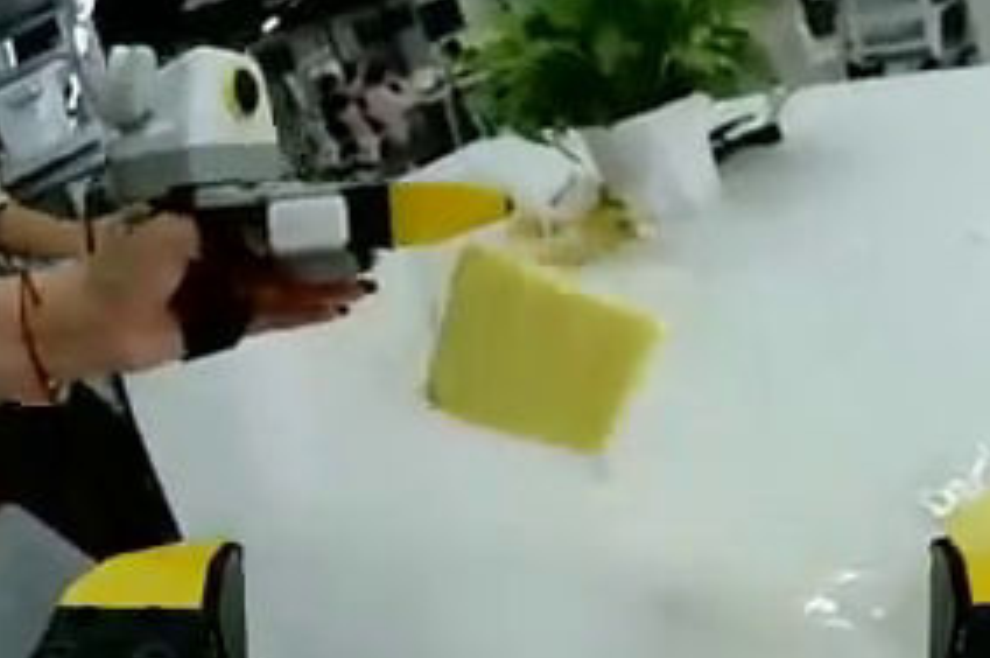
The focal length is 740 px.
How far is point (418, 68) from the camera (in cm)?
546.8
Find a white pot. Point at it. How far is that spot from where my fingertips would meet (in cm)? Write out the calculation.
Where the fingertips would meet: at (647, 528), depth ≈ 12.8 cm
White pot: at (655, 159), depth ≈ 84.0 cm
Ahead = object depth − fingertip depth = 84.0 − 12.8 = 71.2 cm
Right of the fingertips ≈ 6.9 cm
Down from the fingertips ≈ -13.2 cm
Total distance = √(ahead² + right² + down²) = √(71.2² + 6.9² + (-13.2)²) = 72.7 cm
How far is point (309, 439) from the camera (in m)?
0.621
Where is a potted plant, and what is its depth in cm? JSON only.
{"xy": [624, 54], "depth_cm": 73.9}
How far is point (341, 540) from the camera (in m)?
0.452
